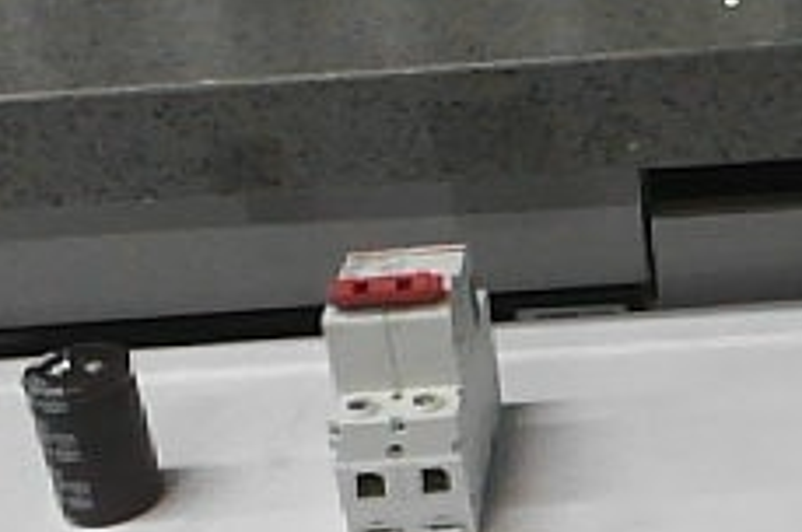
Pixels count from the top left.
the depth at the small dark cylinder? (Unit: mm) About 486 millimetres.
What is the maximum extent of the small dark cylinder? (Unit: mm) About 53 millimetres.
